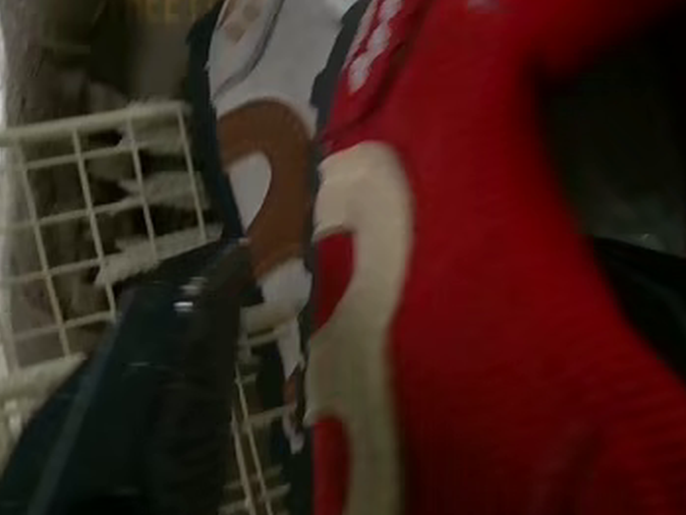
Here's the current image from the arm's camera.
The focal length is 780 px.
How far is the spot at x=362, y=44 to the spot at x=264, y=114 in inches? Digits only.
2.8
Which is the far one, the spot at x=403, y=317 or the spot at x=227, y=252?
spot at x=227, y=252
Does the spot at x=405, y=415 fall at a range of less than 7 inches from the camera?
yes
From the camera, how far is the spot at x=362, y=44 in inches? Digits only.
3.9
